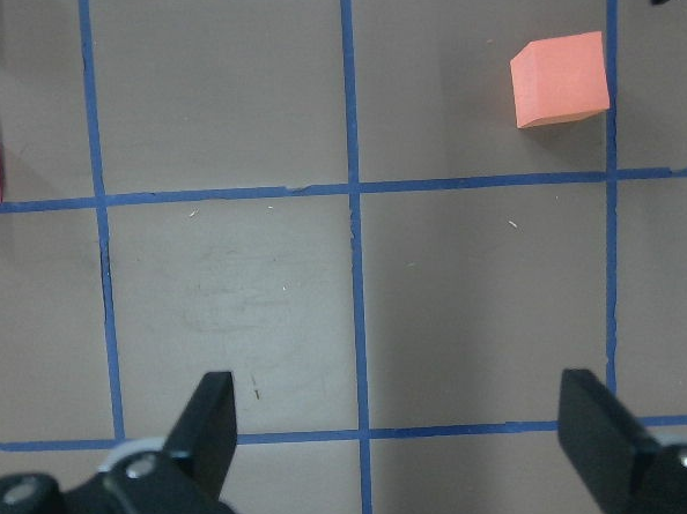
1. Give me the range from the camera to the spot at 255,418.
Roughly 20.9 in from the viewpoint.
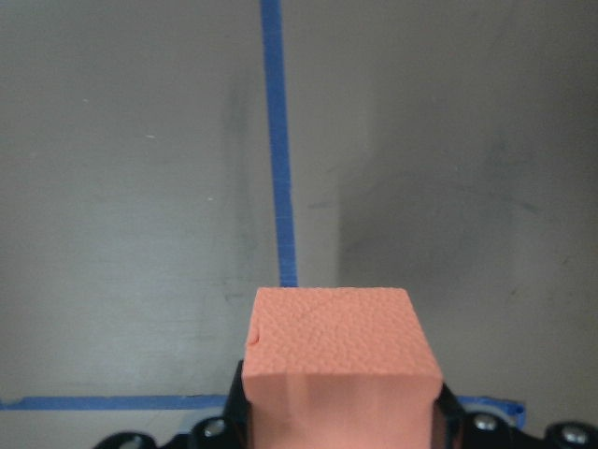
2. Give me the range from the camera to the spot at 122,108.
Roughly 8.9 in from the viewpoint.
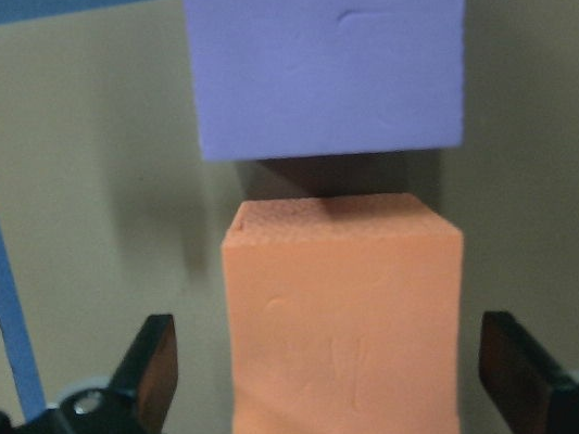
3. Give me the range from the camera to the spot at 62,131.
Roughly 6.9 in from the viewpoint.
